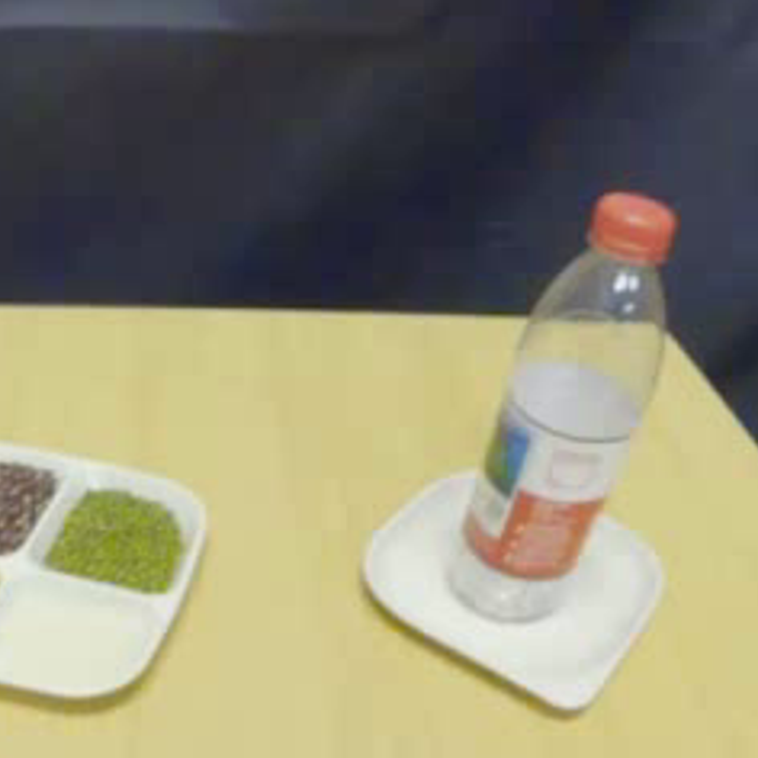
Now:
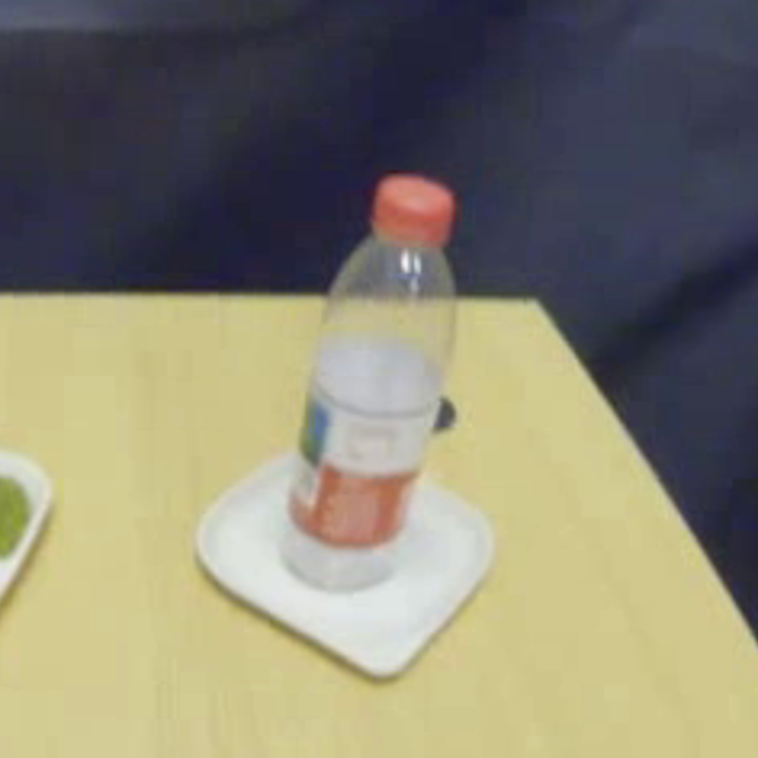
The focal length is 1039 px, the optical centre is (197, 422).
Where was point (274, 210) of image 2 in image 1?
[394, 225]
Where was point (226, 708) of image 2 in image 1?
[410, 748]
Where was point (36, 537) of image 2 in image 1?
[195, 568]
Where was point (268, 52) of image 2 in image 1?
[390, 61]
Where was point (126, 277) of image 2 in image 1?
[236, 290]
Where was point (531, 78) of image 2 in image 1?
[648, 94]
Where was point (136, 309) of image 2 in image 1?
[260, 324]
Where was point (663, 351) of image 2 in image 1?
out of view
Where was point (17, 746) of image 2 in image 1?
out of view
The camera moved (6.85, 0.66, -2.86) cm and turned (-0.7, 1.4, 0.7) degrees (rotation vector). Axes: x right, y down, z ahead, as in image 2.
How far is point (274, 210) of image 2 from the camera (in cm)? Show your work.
Match in image 1: (394, 225)
Lens distortion: too large to triangulate
Depth by eye: about 83.6 cm
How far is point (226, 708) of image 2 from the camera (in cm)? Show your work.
Match in image 1: (410, 748)
Lens distortion: too large to triangulate
Depth by eye: about 44.3 cm
